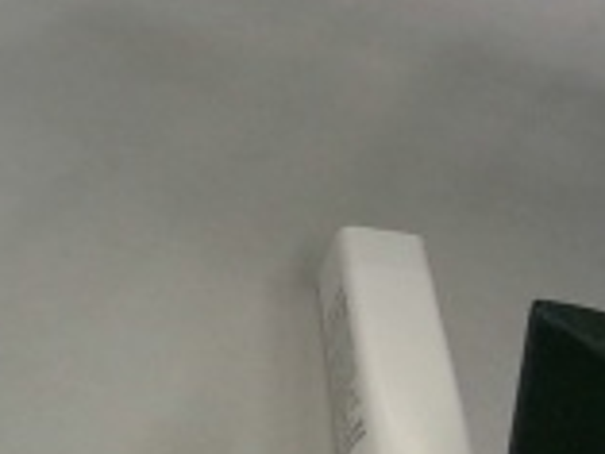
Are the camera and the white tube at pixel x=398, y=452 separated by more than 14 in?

No

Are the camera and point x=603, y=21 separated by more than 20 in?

No

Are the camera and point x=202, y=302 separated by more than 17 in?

No

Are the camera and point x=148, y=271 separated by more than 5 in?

Yes

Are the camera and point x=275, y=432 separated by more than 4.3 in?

Yes

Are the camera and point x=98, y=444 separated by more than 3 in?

Yes

